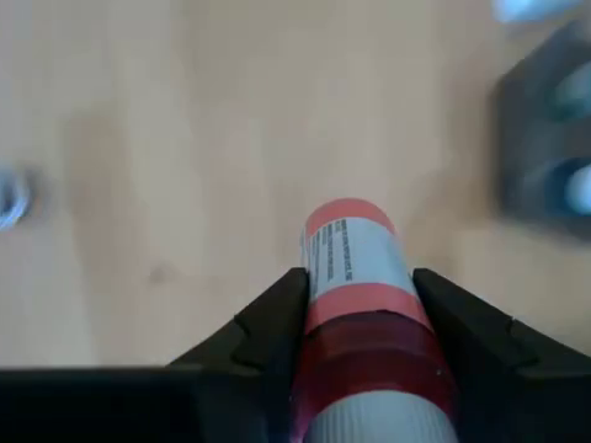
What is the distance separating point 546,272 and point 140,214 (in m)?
0.32

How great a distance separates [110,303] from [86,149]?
4.40 inches

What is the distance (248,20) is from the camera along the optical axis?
29.3 centimetres

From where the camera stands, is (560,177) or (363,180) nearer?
(560,177)

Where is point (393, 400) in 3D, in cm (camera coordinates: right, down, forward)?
(1.5, 2.7, 6.0)

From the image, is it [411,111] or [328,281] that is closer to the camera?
[328,281]

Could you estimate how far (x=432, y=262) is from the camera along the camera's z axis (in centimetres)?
31.0

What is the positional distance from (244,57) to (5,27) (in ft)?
0.53

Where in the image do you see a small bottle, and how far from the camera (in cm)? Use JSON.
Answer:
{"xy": [351, 266], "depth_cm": 9.0}

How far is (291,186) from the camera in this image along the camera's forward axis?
0.991 ft

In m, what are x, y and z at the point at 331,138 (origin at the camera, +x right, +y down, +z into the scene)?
(0.028, -0.063, 0.301)

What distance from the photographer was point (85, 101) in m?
0.29

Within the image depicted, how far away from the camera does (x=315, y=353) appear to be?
0.233 ft

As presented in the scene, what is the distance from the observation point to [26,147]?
29.3 cm

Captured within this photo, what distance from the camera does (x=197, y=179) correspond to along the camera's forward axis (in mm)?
299

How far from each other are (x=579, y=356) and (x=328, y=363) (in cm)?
4.0

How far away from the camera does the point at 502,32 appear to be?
301 mm

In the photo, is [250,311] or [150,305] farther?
[150,305]
